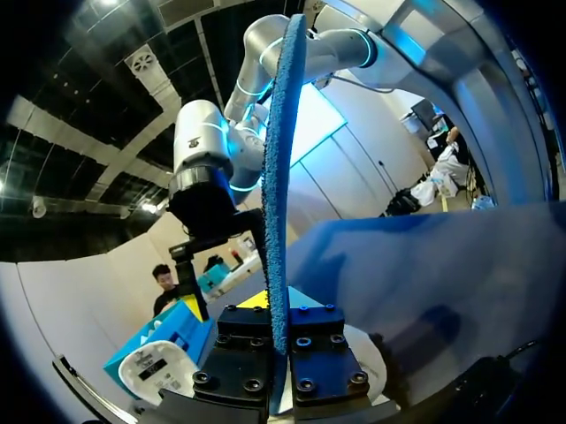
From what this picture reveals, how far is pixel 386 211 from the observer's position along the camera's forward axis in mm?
2071

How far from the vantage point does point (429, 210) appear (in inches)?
60.12

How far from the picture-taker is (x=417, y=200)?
5.634ft

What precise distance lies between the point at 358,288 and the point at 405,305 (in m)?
0.11

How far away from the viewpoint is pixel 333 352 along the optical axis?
0.06 m

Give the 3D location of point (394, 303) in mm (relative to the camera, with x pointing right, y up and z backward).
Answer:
(153, -118, -199)

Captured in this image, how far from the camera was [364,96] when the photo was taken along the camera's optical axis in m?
2.06

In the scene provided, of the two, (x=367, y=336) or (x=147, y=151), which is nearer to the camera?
(x=367, y=336)

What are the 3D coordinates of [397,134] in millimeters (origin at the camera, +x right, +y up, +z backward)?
(1630, 1149, -2078)

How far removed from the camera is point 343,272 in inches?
14.79

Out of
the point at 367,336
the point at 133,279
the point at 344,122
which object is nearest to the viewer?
the point at 367,336

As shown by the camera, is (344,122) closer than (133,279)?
Yes

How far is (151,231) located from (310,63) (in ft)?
9.53

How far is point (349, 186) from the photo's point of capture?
2.12m

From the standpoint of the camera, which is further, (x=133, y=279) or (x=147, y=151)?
(x=147, y=151)

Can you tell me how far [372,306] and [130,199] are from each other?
286.28 inches

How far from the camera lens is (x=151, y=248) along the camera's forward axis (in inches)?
88.31

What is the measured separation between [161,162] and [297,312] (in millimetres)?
6409

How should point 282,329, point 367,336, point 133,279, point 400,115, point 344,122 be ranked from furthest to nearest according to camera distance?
point 400,115
point 133,279
point 344,122
point 367,336
point 282,329

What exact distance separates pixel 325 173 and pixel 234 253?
1369 millimetres

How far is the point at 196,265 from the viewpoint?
2.28 metres

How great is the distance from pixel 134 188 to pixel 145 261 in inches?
176.21

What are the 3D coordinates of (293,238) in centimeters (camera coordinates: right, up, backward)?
(13.7, -26.2, -216.4)
